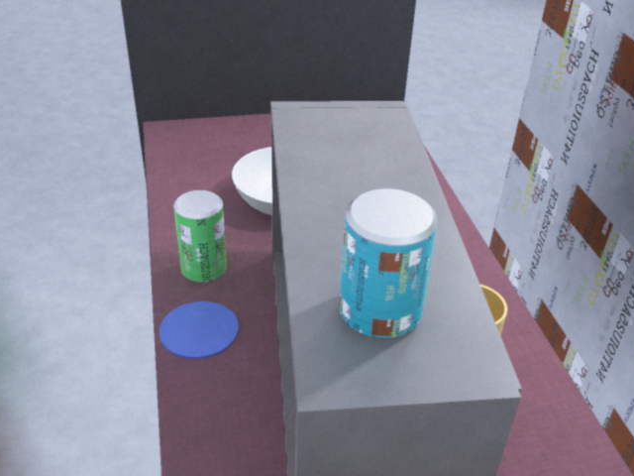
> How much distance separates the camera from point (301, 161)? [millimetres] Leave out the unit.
829
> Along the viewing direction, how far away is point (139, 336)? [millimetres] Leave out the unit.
1935
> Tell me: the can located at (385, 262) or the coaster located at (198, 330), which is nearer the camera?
can
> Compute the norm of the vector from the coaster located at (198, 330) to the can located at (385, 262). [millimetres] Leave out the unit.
473
